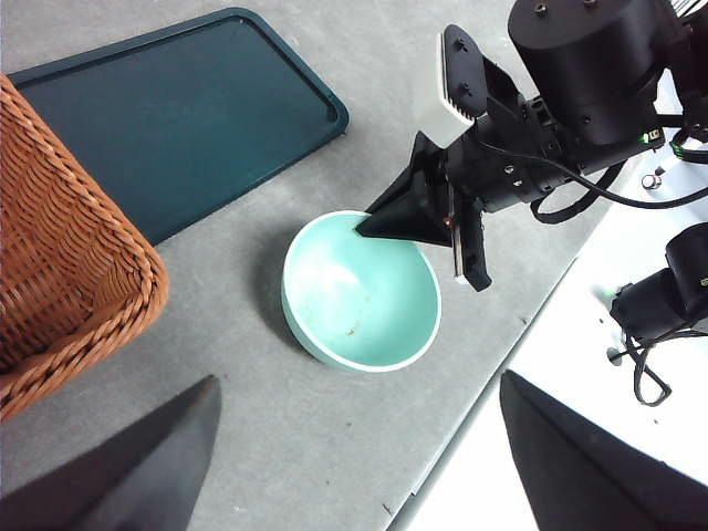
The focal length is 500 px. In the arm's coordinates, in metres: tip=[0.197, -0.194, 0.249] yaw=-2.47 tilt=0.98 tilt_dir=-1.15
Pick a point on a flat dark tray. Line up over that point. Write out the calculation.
Flat dark tray: at (178, 116)
Spot straight below the gripper: (229, 512)
Gap right in the picture ≈ -0.085 m
Gap up in the picture ≈ 0.285 m
Picture right, in the arm's axes = (cos(yaw), sin(yaw)) = (cos(-2.47), sin(-2.47)) = (-0.783, -0.622)
Picture up, in the arm's axes = (-sin(yaw), cos(yaw)) = (0.622, -0.783)
Move = gap right × picture right + gap up × picture up = -0.085 × (-0.783, -0.622) + 0.285 × (0.622, -0.783) = (0.244, -0.170) m
Goal = tip + move = (0.197, -0.194) + (0.244, -0.170) = (0.441, -0.364) m
Distance to move = √(0.244² + (-0.170)²) = 0.297 m
Already lined up (within 0.02 m)? 0.297 ≥ 0.02, so no
